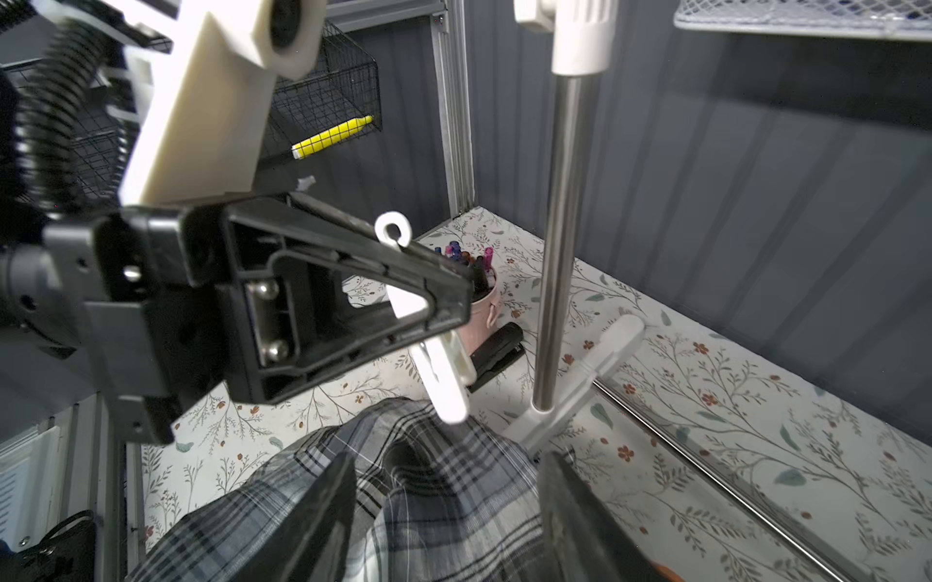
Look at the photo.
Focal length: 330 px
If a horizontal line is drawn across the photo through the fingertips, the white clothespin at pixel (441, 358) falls above it.
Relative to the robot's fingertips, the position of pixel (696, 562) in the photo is lower.
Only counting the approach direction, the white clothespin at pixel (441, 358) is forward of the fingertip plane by 3.8 cm.
